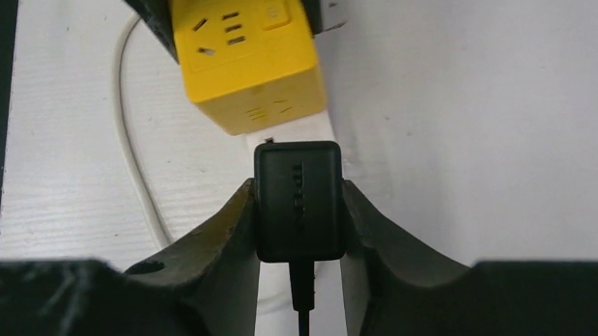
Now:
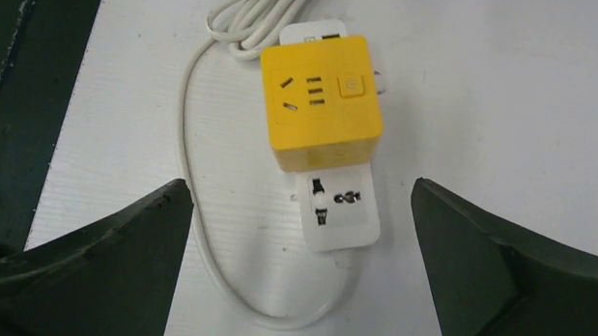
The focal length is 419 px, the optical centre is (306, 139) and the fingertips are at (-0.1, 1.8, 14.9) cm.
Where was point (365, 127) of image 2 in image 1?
[296, 59]
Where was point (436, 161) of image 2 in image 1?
[412, 88]
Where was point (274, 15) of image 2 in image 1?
out of view
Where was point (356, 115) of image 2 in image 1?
[284, 47]
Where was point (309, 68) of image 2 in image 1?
[224, 3]
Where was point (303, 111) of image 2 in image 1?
[221, 53]
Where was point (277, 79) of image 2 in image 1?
[189, 22]
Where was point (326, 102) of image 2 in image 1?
[247, 38]
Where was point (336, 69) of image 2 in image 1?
out of view
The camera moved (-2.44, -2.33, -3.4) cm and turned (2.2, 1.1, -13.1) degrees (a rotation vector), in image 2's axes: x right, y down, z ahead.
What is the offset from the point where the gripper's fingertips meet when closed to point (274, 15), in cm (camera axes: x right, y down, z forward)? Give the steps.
Match in image 1: out of view, so can't triangulate
Estimated depth ≈ 31.7 cm
Right of the camera = (x - centre x) * depth / focal length = (274 - 306) * 31.7 / 419 = -2.4 cm
Down from the camera = (y - centre y) * depth / focal length = (15 - 139) * 31.7 / 419 = -9.4 cm
From the fingertips = (right, down, depth) - fingertips = (-2.4, -9.4, 31.7) - (-0.1, 1.8, 14.9) = (-2.3, -11.2, 16.8) cm
Between the fingers? no
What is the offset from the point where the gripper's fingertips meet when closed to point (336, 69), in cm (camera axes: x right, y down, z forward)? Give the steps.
Match in image 1: out of view, so can't triangulate
Estimated depth ≈ 21.5 cm
Right of the camera = (x - centre x) * depth / focal length = (336 - 306) * 21.5 / 419 = 1.5 cm
Down from the camera = (y - centre y) * depth / focal length = (69 - 139) * 21.5 / 419 = -3.6 cm
From the fingertips = (right, down, depth) - fingertips = (1.5, -3.6, 21.5) - (-0.1, 1.8, 14.9) = (1.6, -5.4, 6.6) cm
Between the fingers? no
